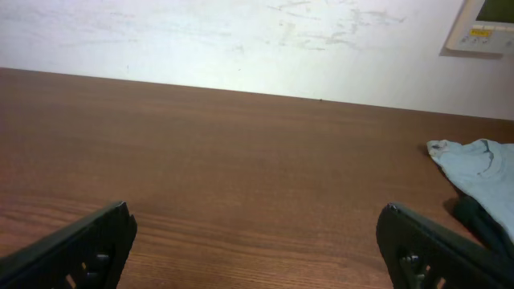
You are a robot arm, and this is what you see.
Projected onto the approach axis, the distance from the fingertips to the dark garment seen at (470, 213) comes to 19 cm.
The off-center distance of the dark garment from the gripper centerline is 27 cm right.
